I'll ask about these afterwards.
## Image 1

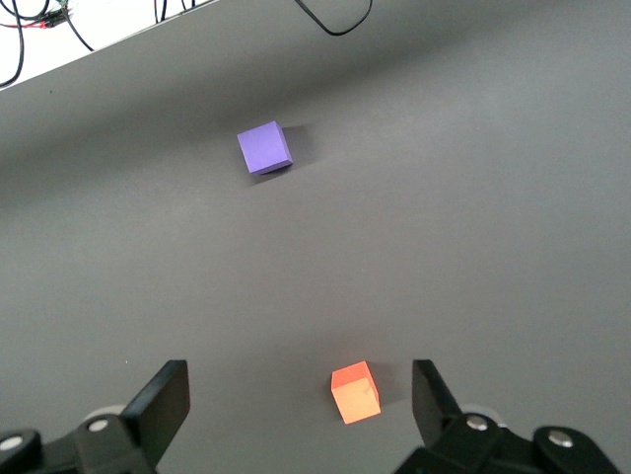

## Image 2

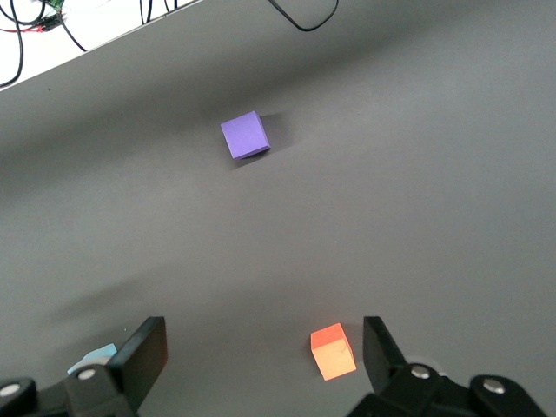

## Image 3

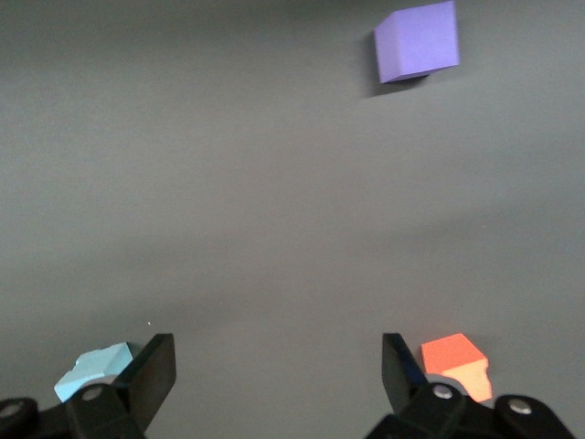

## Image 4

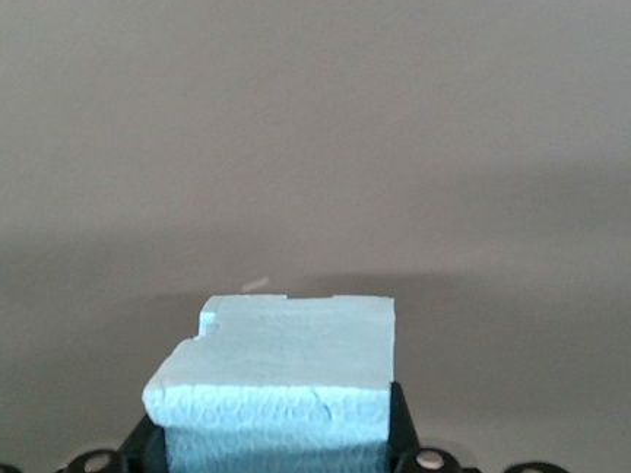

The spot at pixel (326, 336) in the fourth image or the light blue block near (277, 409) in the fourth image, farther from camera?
spot at pixel (326, 336) in the fourth image
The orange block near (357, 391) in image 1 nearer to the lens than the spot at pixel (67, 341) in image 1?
Yes.
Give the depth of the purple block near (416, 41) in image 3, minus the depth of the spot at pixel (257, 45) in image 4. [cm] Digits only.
13
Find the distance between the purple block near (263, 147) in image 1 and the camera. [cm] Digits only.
57
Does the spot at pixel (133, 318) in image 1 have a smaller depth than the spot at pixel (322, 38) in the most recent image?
No.
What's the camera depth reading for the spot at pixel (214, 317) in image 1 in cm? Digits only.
66
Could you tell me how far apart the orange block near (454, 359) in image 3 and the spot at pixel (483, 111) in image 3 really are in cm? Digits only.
32
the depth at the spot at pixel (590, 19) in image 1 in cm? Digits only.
57
